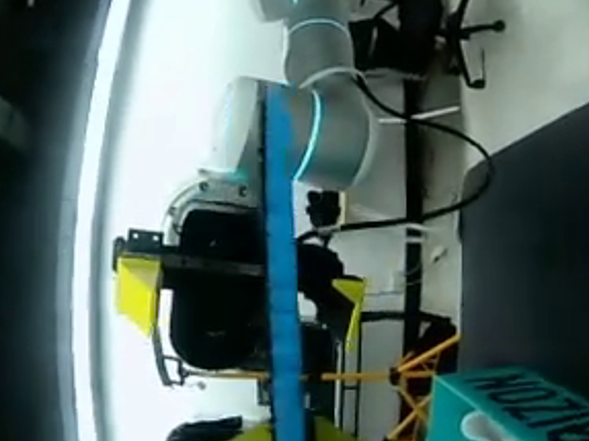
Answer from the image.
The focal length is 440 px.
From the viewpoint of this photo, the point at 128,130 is 3.2 metres away.
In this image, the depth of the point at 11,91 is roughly 3.0 metres.
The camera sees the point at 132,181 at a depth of 3.1 metres.
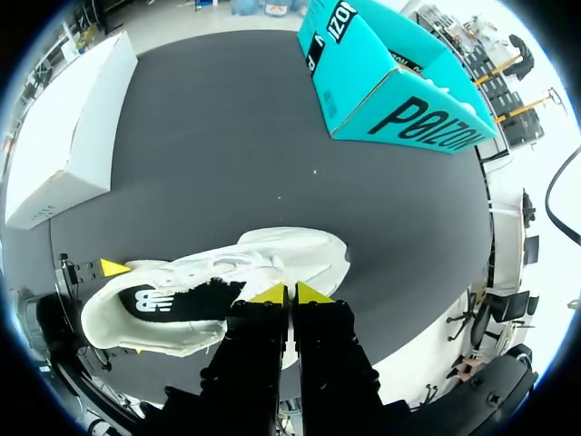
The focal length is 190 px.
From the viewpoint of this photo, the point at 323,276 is 0.2 metres away.
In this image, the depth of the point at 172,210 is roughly 0.2 metres.
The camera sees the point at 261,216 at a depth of 0.2 metres.
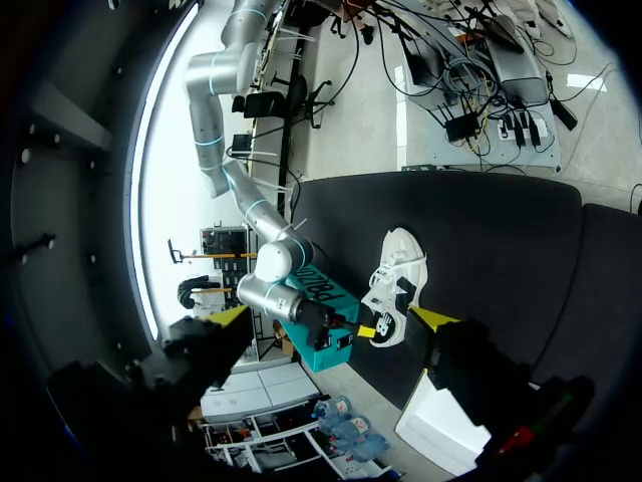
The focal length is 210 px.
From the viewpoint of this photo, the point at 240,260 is 2.9 metres away.
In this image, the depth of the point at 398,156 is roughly 1.4 metres.
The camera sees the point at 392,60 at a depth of 1.3 metres.
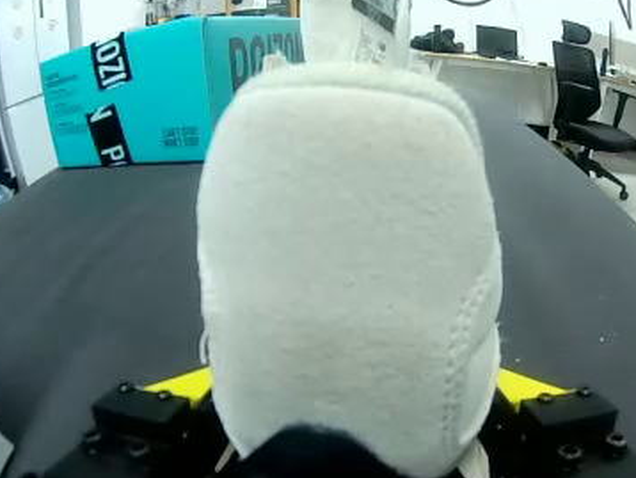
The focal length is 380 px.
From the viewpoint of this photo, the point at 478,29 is 2.4 metres away.
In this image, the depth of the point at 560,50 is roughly 1.8 metres.
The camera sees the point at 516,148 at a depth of 0.4 metres.
